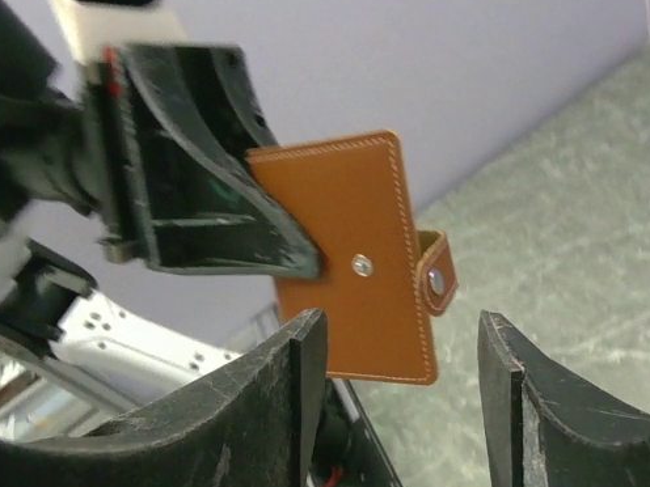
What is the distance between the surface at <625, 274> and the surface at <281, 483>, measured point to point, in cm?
Roughly 61.1 cm.
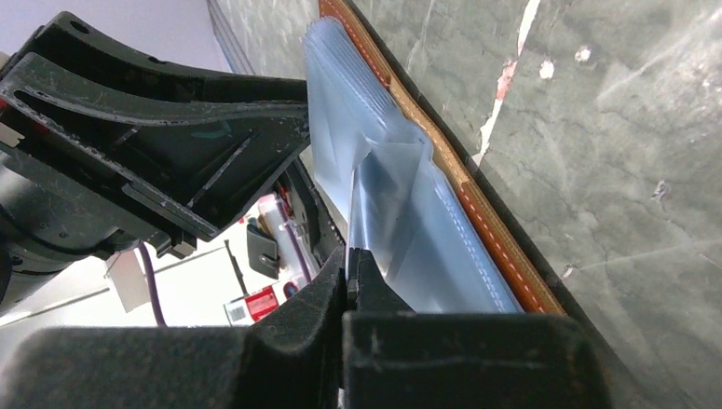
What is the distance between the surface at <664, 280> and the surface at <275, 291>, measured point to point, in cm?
Roughly 72.7 cm.
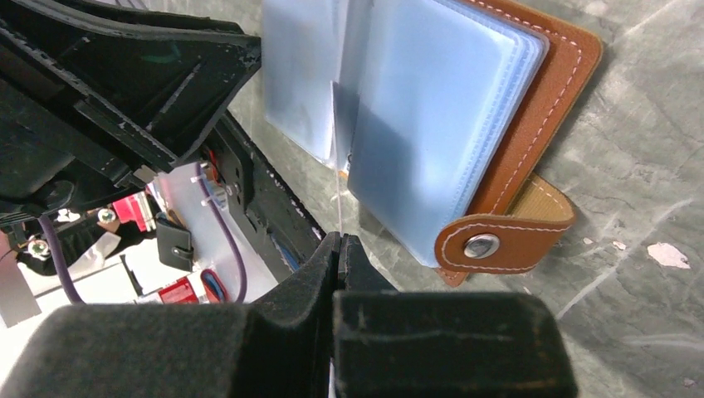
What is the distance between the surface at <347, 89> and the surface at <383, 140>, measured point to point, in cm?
Roughly 2.8 cm.
